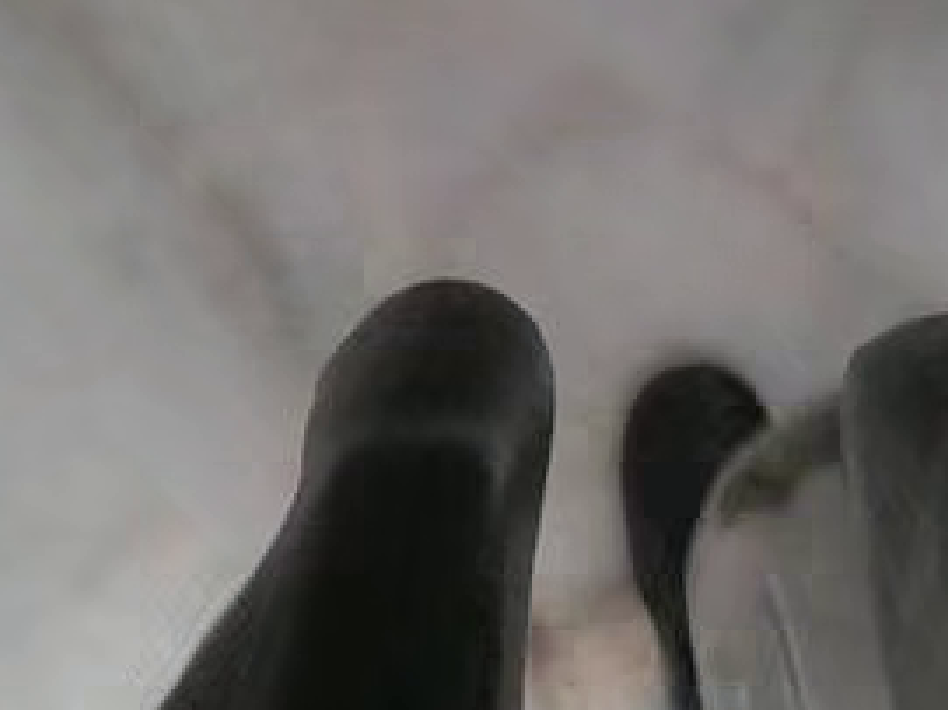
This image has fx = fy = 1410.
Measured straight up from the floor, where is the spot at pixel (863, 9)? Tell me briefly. Its height is 0.0 centimeters.
